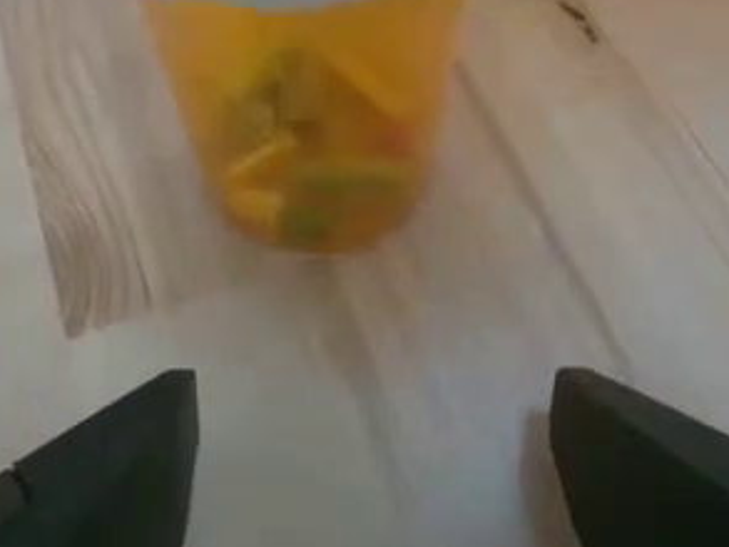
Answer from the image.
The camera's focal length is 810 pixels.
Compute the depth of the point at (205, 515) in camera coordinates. 4.5 inches
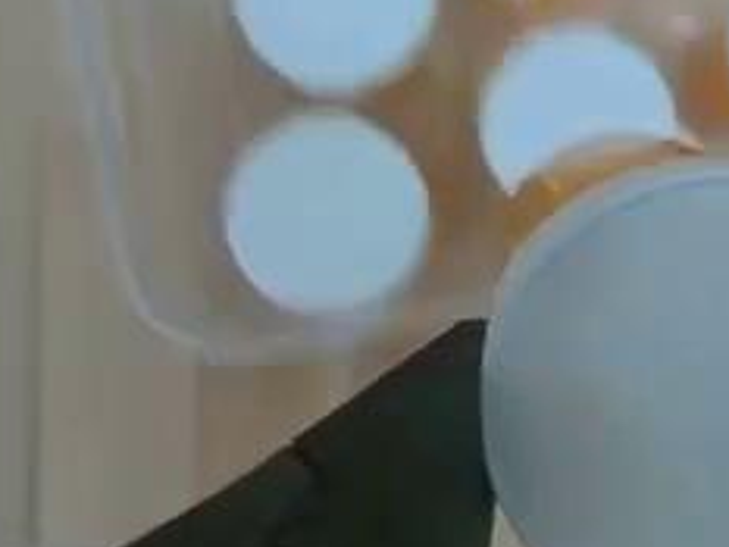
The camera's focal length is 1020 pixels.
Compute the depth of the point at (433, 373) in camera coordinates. 3.6 inches
